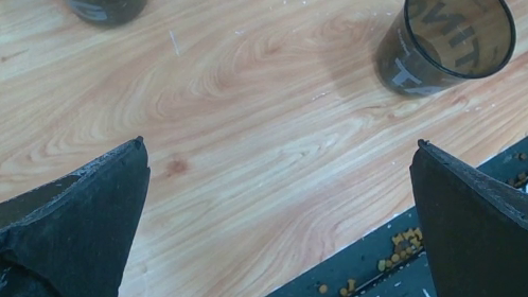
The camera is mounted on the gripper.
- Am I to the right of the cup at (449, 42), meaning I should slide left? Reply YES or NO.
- NO
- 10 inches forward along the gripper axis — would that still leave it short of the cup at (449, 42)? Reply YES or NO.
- NO
